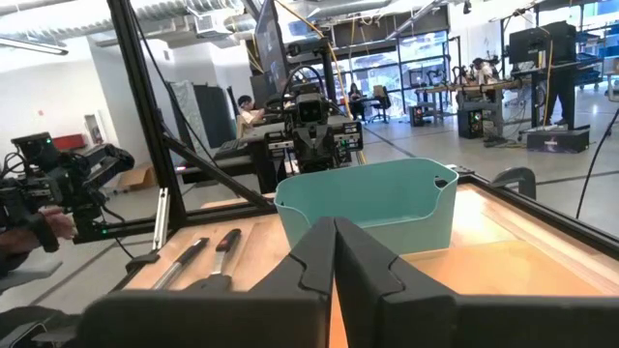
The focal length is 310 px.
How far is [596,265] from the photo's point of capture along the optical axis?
0.386 m

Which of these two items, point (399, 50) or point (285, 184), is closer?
point (285, 184)

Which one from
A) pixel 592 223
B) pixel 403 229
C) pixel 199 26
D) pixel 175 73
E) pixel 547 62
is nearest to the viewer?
pixel 403 229

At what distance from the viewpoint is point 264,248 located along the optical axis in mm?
587

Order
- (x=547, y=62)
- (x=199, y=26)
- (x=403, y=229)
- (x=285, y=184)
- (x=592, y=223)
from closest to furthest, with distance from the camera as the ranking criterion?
(x=403, y=229), (x=285, y=184), (x=592, y=223), (x=547, y=62), (x=199, y=26)

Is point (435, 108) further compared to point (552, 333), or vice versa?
point (435, 108)

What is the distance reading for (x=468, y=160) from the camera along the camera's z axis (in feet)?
11.630

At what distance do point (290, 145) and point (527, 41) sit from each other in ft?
14.366

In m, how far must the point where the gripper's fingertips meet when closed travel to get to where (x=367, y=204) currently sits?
0.506

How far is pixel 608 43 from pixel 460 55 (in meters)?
1.765

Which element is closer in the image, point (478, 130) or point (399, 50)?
point (478, 130)

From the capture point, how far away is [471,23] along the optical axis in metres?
4.975

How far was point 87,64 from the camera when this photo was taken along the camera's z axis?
423.6 cm

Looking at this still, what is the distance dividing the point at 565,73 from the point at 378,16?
2.884 meters

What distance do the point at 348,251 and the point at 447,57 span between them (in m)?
5.989

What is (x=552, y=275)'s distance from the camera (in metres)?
0.334

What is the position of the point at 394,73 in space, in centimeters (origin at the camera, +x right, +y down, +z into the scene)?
(153.1, -178.2, 546.3)

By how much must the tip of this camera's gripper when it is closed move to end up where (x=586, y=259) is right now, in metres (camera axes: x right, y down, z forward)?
(0.351, 0.090, 0.290)

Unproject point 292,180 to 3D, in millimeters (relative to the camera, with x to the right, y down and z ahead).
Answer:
(-26, 9, 580)

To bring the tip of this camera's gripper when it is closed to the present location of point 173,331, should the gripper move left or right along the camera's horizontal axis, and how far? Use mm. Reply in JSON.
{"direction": "left", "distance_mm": 25}

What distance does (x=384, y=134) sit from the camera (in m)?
5.171

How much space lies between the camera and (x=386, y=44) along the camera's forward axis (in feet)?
17.519

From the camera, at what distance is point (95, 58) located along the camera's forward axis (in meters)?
4.283

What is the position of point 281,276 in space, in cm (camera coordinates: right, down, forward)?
(-0.5, 2.1, 6.3)

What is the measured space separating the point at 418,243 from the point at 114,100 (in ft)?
17.019

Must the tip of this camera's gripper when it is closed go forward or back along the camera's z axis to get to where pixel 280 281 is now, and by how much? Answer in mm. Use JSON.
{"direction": "back", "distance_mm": 48}

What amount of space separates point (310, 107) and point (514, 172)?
1.437ft
